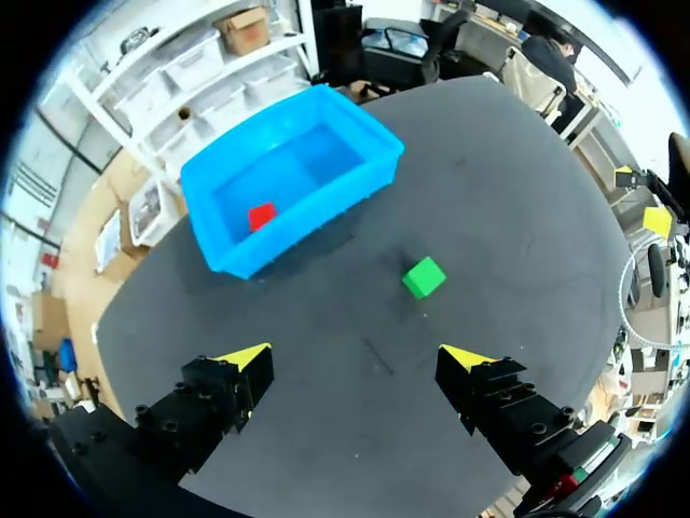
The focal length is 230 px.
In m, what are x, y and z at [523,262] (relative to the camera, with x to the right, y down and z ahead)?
(0.235, -0.002, 0.254)

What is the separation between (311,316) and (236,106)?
1309mm

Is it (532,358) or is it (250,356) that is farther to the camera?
(532,358)

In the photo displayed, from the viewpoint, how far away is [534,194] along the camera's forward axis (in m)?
0.284

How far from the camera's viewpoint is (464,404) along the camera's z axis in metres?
0.069

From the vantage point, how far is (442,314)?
23.9 cm

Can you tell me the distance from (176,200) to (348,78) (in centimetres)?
128.0

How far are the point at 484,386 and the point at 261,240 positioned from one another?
0.637ft

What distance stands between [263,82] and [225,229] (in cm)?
119.4

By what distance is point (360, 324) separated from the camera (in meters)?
0.236

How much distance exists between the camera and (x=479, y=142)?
30.6 cm

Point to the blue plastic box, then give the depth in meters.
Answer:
[367,132], 0.234 meters

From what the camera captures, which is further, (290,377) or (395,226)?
(395,226)

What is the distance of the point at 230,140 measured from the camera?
230mm

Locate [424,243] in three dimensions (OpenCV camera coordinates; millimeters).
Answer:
(82, -25, 260)

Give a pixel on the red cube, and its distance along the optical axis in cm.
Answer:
[261,216], 23.3 cm

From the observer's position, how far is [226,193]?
0.895ft

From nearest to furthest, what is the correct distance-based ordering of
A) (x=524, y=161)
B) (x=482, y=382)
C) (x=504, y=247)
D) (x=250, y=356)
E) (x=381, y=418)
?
1. (x=482, y=382)
2. (x=250, y=356)
3. (x=381, y=418)
4. (x=504, y=247)
5. (x=524, y=161)

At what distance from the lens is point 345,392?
217mm
